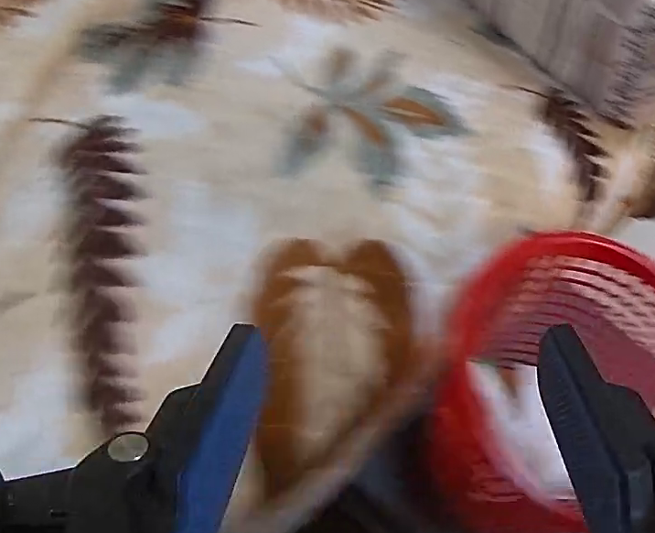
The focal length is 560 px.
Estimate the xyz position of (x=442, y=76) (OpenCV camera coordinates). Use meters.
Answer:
(0.094, -0.157, 0.442)

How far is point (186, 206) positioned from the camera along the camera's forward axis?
1.035 ft

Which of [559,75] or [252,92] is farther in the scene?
[559,75]

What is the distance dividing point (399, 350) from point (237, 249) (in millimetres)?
105

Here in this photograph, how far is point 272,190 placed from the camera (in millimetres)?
336

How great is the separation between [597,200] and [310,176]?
25.5 centimetres

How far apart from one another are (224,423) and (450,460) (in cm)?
26.2

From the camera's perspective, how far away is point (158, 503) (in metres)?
0.076

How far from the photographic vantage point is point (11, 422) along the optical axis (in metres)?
0.228

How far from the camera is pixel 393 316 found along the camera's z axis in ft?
1.036

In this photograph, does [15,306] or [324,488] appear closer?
[15,306]

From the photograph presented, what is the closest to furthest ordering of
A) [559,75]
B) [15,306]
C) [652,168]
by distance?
[15,306], [559,75], [652,168]

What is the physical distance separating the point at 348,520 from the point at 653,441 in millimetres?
450

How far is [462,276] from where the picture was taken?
1.116 feet

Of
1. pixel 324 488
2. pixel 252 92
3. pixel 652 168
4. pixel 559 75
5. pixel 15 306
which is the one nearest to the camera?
pixel 15 306

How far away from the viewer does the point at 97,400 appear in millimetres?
246

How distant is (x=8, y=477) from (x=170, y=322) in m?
0.114

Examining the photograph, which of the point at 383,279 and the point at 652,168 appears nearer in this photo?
the point at 383,279

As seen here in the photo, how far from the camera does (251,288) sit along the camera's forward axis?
296 millimetres

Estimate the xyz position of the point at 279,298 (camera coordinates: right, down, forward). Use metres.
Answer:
(-0.025, 0.017, 0.297)

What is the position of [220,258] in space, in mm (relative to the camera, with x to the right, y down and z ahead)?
(-58, -3, 301)

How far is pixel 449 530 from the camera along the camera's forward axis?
39.9 centimetres

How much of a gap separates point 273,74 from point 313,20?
98 mm
